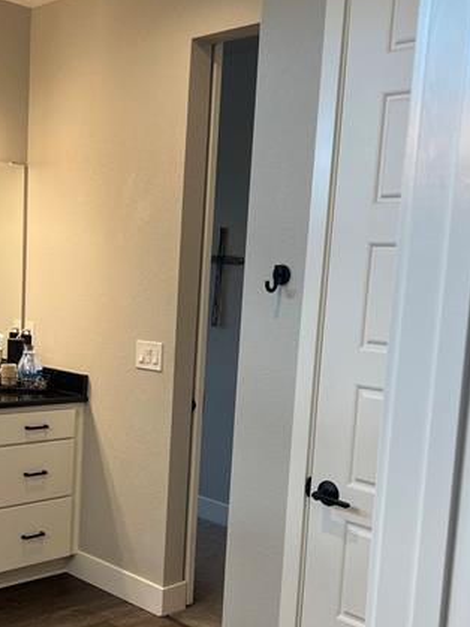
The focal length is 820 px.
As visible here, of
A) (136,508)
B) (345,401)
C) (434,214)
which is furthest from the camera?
(136,508)

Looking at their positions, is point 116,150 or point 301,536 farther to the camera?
point 116,150

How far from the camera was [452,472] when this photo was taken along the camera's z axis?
67 cm

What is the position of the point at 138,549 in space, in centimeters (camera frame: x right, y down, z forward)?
(-43, 106, 358)

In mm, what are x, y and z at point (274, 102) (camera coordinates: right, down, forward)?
(104, -573, 2322)

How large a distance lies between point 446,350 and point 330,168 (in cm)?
156

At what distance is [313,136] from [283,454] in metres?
0.86

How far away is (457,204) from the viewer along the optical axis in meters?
0.68

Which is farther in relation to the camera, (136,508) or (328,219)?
(136,508)

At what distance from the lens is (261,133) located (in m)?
2.36

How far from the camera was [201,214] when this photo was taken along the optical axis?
11.5 ft

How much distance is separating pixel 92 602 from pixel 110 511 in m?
0.42

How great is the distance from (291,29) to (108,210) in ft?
5.35

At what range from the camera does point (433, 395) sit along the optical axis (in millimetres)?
690

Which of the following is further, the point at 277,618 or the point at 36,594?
the point at 36,594

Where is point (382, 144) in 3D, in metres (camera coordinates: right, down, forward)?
(0.36, -0.41, 2.09)

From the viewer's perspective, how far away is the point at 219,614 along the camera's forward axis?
3.53m

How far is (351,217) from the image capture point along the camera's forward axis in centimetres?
215

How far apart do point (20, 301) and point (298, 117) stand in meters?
2.32

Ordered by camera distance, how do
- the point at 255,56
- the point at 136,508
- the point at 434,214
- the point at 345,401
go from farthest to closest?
the point at 255,56
the point at 136,508
the point at 345,401
the point at 434,214

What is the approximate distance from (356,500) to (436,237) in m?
1.53

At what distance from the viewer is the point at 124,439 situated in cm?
366

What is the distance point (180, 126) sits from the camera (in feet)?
11.3
